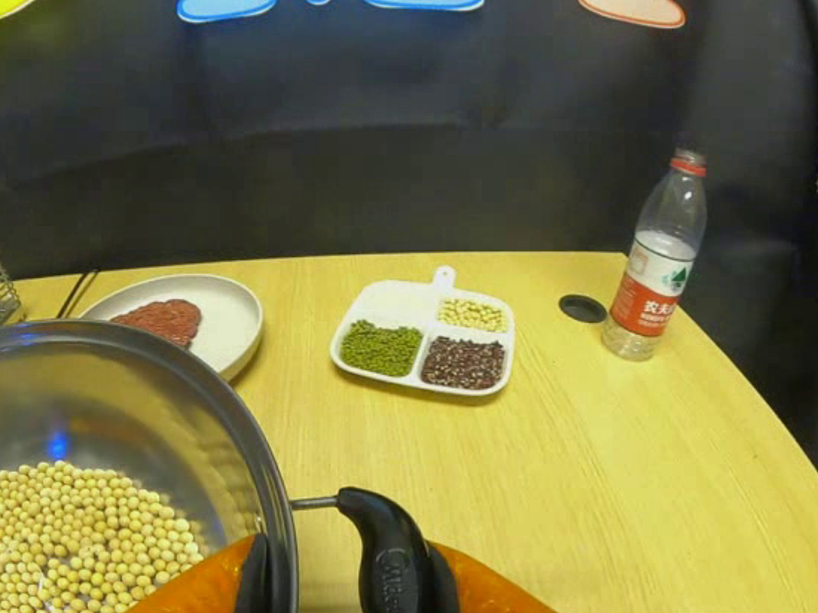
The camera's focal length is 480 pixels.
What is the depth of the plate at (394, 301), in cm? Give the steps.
Real size ~ 16.6 cm
Edges: (346, 311), (514, 343)
Size in pixels = sqrt((514 - 346)**2 + (343 - 311)**2) = 171 px
Depth = focal length * real size / size in pixels = 480 * 16.6 / 171 = 46.6 cm
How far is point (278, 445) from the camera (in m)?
0.354
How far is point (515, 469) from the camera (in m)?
0.321
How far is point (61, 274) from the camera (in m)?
0.611
